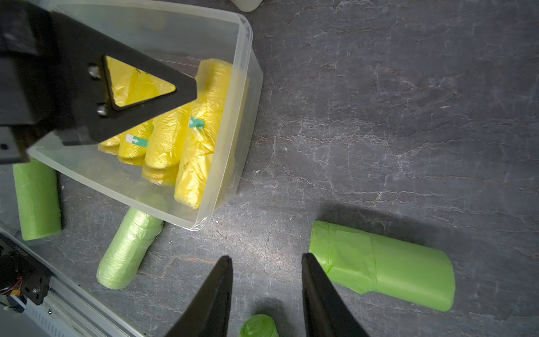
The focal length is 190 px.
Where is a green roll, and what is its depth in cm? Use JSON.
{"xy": [365, 261], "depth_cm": 18.3}
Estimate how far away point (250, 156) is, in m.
0.264
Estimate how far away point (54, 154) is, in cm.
25.2
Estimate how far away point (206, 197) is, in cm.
17.9
